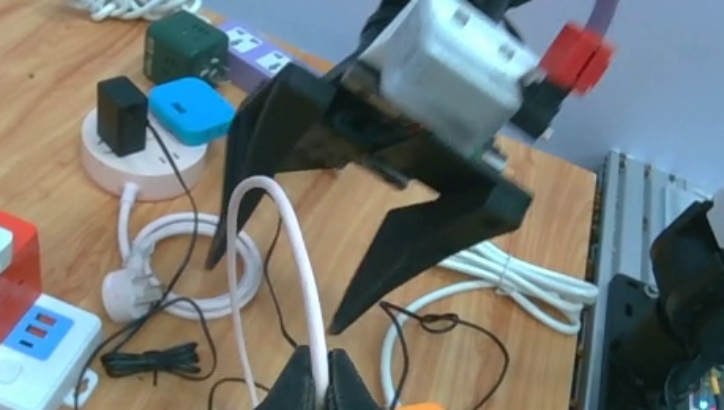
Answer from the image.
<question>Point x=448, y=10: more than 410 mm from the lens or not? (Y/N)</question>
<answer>N</answer>
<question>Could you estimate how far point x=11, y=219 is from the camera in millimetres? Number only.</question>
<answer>380</answer>
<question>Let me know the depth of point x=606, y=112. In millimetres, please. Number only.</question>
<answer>782</answer>
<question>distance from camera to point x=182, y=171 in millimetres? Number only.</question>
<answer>540</answer>
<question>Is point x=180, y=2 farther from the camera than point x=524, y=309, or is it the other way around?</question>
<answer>point x=180, y=2</answer>
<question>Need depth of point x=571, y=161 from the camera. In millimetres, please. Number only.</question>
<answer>826</answer>
